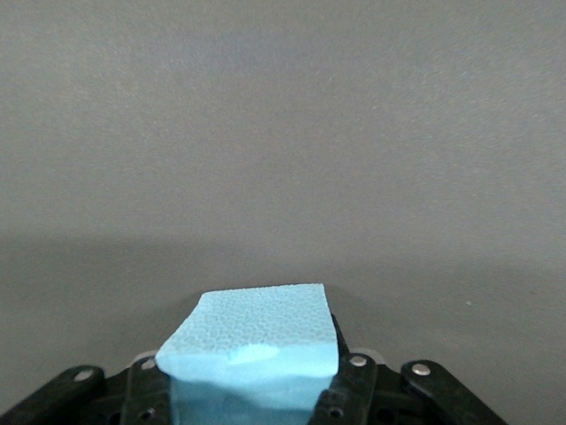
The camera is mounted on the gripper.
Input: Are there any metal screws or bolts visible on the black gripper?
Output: Yes, several shiny metal fasteners are visible on the black gripper parts.
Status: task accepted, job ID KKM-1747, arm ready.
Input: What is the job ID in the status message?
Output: The job ID is KKM-1747.
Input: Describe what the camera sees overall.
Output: A light blue, block-shaped object with a textured face sits between the black gripper parts at the bottom of the view. Behind it is a plain grey surface with a soft shadow across its lower part. Nothing else stands out apart from a few tiny specks.
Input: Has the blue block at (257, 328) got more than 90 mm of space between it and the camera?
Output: Yes
